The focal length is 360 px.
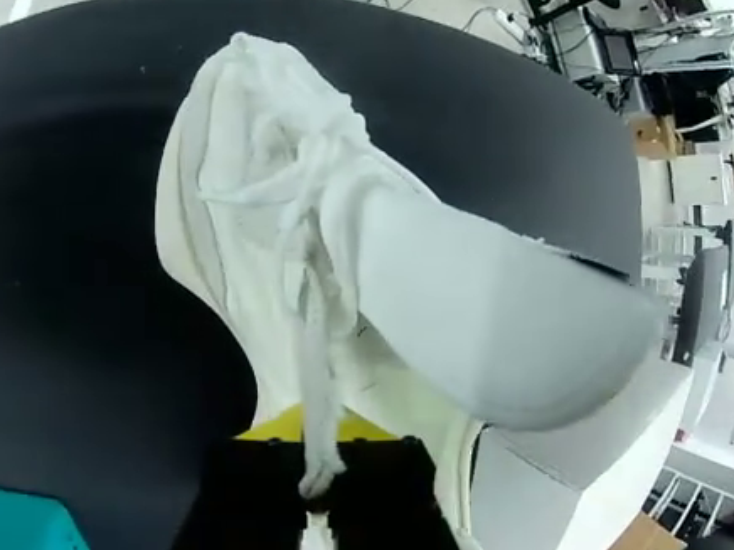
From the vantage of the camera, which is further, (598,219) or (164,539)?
(598,219)

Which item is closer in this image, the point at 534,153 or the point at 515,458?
the point at 515,458

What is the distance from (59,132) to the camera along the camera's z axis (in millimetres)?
157

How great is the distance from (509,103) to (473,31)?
51.52 inches

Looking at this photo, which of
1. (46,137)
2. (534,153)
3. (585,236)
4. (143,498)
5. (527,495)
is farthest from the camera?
(585,236)

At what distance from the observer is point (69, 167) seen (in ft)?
0.538

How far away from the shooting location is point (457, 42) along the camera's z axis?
11.08 inches

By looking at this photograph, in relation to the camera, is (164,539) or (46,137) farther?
(164,539)

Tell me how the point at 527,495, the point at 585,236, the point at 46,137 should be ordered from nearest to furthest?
the point at 46,137 < the point at 527,495 < the point at 585,236

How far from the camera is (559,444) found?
279 millimetres

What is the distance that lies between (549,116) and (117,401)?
49.6 cm

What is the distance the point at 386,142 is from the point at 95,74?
0.224 m

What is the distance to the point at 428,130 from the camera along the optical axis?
0.272 m

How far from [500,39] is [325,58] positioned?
1.549 meters

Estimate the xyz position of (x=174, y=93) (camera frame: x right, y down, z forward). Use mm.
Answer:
(-125, -124, 190)

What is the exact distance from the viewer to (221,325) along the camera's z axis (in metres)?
0.220

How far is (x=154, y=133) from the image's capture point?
0.187 m

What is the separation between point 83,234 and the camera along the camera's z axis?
6.84 inches

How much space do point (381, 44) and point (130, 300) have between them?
0.897 feet

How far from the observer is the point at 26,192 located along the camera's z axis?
0.493ft

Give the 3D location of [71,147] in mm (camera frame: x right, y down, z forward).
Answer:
(-191, -88, 163)

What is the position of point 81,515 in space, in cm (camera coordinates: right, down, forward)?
(-23.5, 21.3, 17.5)

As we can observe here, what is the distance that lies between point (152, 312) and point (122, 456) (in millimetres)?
122
